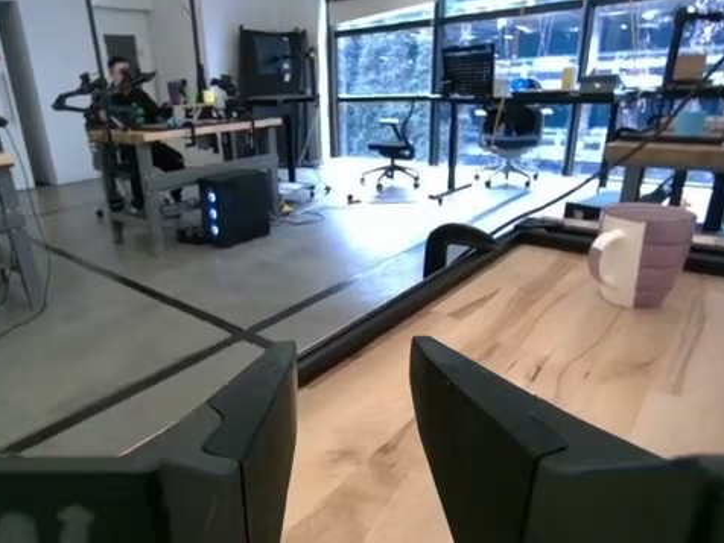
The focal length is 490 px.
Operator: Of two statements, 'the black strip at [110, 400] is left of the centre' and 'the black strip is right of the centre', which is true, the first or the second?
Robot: the first
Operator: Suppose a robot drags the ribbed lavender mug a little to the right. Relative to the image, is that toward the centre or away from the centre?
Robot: away from the centre
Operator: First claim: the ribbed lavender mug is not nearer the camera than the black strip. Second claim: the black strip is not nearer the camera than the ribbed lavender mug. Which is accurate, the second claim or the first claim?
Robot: the second claim
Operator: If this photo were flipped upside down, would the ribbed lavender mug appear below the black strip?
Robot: yes
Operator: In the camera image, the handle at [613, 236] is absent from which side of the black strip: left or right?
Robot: left
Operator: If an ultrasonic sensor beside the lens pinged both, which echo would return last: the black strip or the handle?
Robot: the black strip
